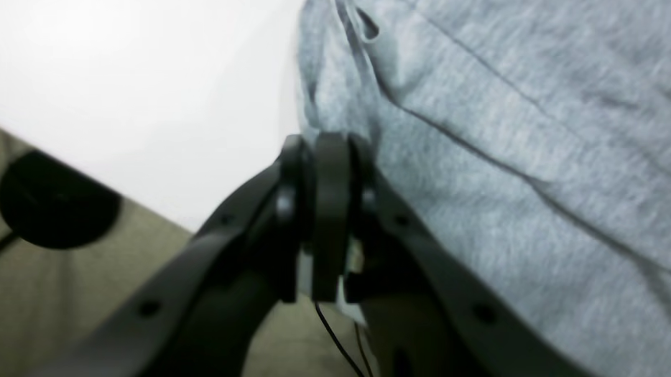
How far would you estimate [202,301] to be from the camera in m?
0.065

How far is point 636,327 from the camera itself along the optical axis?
19.5cm

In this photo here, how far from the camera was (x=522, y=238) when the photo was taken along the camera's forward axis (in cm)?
17.5

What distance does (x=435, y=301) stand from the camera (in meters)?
0.066

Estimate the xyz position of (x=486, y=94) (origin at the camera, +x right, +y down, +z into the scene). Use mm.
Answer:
(60, -37, 155)

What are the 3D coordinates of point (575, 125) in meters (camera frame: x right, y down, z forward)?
(0.100, -0.026, 0.163)

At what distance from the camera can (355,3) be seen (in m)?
0.136

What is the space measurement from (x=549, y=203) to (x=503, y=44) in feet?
0.238

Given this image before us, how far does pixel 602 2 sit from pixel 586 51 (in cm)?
1.9

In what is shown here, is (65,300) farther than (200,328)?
Yes

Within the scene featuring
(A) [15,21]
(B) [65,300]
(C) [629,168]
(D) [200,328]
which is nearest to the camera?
(D) [200,328]

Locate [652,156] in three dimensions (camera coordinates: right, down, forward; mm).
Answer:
(138, -14, 172)

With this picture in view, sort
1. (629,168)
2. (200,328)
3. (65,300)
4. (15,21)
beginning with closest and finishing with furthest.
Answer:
(200,328), (15,21), (629,168), (65,300)

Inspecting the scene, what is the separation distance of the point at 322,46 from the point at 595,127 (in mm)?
120

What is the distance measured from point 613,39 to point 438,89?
0.247 feet

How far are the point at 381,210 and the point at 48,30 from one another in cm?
12.4

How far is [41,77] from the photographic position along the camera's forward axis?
12.7cm

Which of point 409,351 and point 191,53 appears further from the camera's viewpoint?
point 191,53

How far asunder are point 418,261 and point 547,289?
0.139 meters

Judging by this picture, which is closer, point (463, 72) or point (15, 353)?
point (463, 72)

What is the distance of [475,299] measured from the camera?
6.6 cm

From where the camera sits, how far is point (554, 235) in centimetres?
17.7

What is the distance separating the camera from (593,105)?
0.532ft
